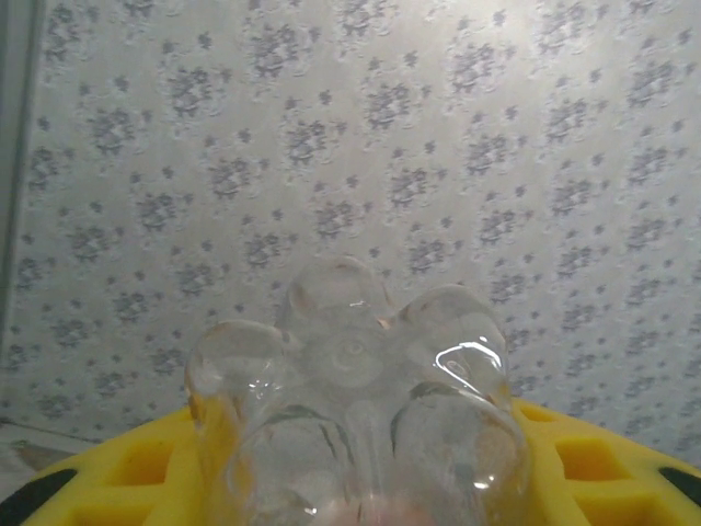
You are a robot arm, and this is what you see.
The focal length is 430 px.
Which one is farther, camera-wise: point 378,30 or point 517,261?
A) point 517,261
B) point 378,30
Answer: A
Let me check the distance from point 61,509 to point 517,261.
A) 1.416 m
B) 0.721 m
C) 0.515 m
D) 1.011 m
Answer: C
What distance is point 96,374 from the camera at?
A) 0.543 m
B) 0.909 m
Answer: A
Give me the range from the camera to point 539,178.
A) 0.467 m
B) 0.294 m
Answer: A
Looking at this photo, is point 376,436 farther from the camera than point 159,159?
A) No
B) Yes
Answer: A
